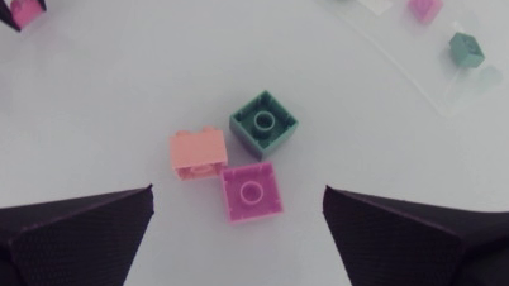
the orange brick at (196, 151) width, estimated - 0.032 m
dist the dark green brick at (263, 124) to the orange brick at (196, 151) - 0.051 m
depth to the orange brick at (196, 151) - 0.160 m
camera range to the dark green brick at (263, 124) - 0.189 m
